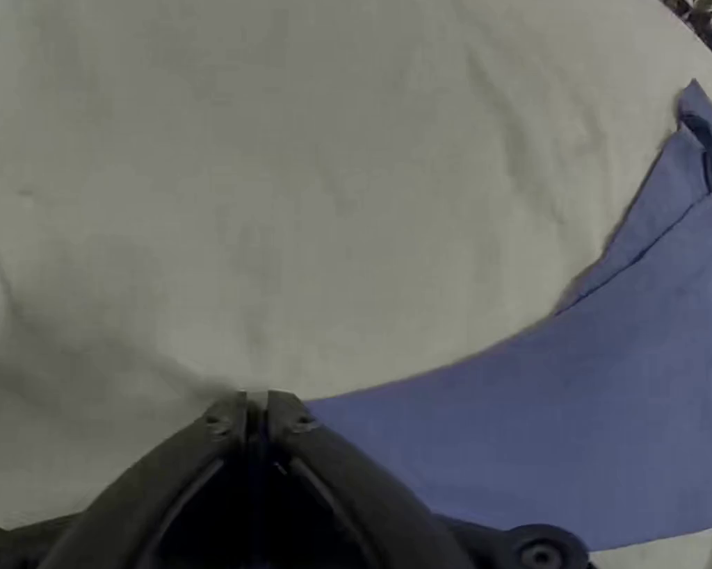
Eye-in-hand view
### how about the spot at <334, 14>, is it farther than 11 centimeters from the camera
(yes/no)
yes

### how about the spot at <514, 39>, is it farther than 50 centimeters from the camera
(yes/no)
no

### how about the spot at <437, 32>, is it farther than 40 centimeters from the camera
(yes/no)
no

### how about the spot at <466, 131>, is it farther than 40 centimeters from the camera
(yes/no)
no

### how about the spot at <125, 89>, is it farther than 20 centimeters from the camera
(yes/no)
no

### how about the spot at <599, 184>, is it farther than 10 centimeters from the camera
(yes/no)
yes

